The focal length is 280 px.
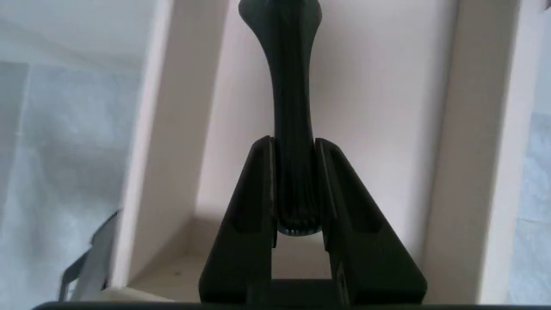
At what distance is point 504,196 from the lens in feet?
0.837

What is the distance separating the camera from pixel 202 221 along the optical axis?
0.431 metres

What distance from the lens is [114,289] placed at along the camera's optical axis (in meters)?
0.291

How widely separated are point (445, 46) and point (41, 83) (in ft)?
4.155

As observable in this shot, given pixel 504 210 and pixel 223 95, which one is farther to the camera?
pixel 223 95

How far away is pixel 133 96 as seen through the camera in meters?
0.952

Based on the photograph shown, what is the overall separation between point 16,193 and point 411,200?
1287 mm

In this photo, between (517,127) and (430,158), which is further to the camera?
(430,158)

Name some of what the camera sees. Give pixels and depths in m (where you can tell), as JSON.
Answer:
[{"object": "drawer floor", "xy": [387, 129], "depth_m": 0.406}, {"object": "black utensil", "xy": [291, 95]}]

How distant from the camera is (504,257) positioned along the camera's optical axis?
0.256 metres

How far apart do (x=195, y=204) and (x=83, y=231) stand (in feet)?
2.540

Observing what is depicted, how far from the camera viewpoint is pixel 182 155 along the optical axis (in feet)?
1.211

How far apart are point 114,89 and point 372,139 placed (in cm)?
92.1

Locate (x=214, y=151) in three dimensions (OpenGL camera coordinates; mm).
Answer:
(-89, 6, -429)

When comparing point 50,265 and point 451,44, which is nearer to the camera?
point 451,44

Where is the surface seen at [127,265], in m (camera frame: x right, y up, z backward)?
(-0.152, -0.116, -0.293)

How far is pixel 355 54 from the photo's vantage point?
0.412 m

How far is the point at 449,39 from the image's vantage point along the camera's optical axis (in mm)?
383
